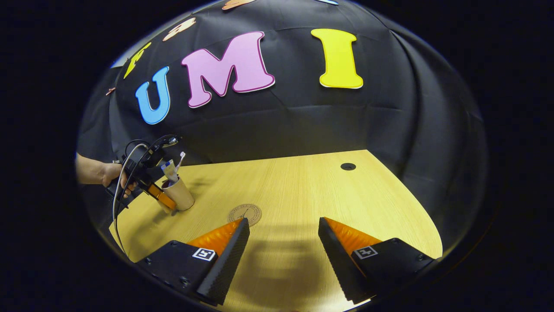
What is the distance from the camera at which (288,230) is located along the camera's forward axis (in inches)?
9.31

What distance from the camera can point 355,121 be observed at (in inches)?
17.21

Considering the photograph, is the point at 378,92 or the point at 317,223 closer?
the point at 317,223

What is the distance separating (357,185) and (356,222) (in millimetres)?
134

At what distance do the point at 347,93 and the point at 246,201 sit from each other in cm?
50.2

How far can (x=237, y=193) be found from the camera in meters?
0.384

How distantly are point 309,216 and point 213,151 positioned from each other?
21.04 inches

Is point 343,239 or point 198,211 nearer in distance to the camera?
point 343,239

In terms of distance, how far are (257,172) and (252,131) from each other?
0.593 feet

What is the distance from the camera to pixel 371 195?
0.887 ft

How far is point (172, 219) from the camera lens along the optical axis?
11.05 inches

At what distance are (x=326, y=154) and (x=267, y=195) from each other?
31.3 centimetres

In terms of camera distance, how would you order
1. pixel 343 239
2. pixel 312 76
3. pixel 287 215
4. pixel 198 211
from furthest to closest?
pixel 312 76
pixel 198 211
pixel 287 215
pixel 343 239

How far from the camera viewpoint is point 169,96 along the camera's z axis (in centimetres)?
43.2

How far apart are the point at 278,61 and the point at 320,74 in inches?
5.85

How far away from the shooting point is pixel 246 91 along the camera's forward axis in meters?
0.426

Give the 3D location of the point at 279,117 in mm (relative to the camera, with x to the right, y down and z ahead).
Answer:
(6, -173, 474)

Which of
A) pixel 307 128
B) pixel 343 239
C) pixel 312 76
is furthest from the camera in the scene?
pixel 307 128

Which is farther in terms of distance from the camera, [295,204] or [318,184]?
[318,184]

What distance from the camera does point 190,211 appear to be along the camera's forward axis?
319mm

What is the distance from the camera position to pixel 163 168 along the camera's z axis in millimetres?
290

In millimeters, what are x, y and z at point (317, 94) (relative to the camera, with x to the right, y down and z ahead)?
(133, -251, 405)

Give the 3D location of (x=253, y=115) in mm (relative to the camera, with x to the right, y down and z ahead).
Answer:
(-90, -184, 481)
